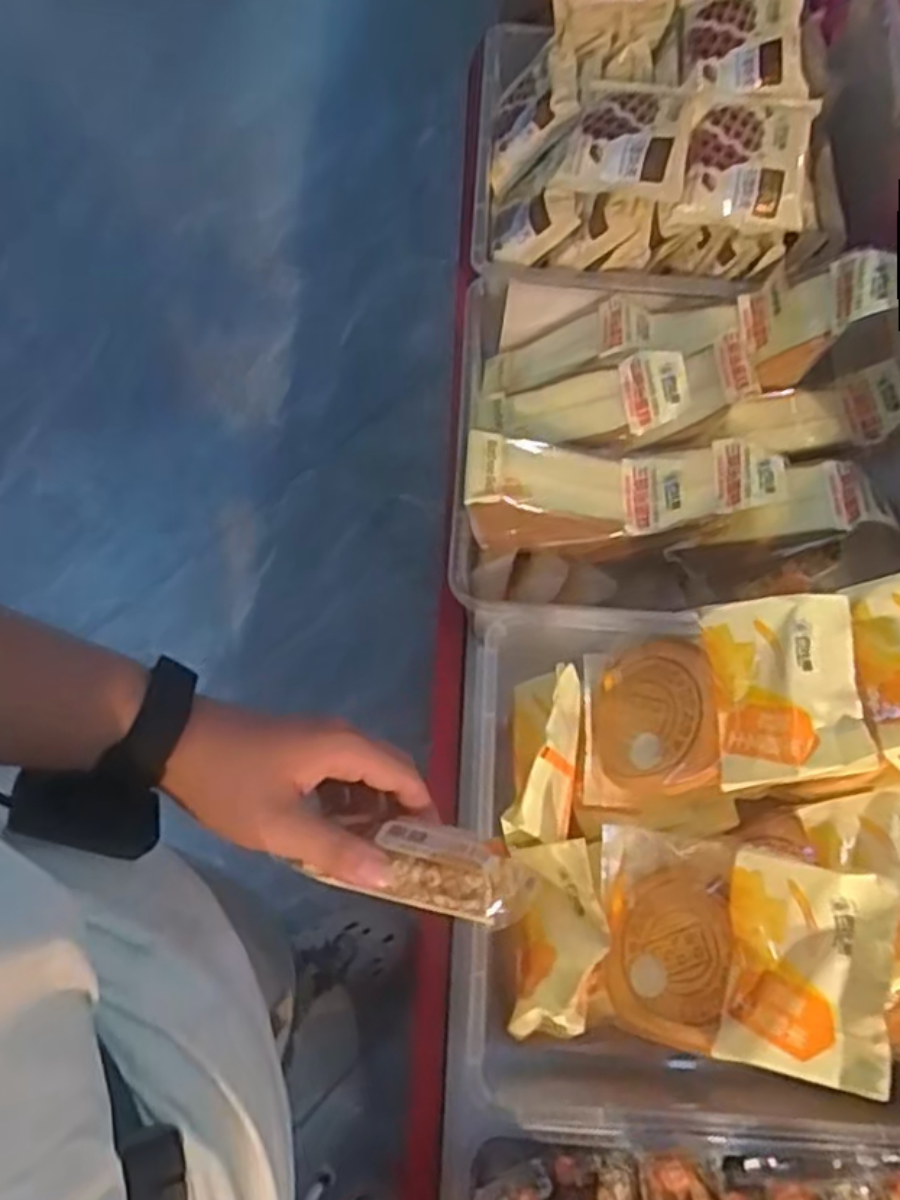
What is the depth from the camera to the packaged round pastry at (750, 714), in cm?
54.4
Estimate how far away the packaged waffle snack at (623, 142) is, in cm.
69.9
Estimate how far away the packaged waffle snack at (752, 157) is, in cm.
70.3
